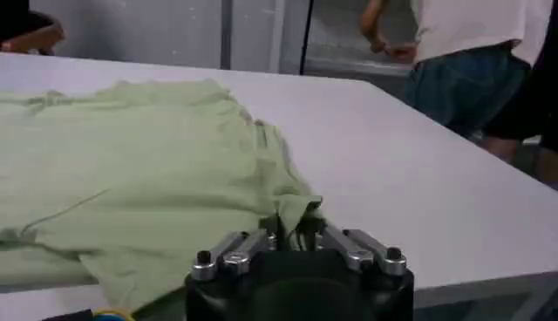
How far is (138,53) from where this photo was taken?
5.795 ft

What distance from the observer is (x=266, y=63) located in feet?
6.34

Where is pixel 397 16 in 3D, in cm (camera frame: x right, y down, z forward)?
(68.4, -89.4, 170.8)

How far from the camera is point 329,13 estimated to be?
1.64m

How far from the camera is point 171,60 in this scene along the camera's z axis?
182.5cm

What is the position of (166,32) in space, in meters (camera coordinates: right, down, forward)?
(-0.697, -0.803, 1.729)

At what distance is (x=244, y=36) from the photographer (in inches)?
71.21

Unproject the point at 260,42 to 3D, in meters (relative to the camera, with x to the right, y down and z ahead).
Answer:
(-0.143, -0.794, 1.850)

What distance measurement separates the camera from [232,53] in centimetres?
186.1

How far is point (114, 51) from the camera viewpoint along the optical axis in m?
1.74

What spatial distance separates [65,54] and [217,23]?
0.92 metres

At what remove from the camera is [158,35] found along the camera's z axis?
172.7cm

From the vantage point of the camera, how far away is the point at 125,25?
166.7cm
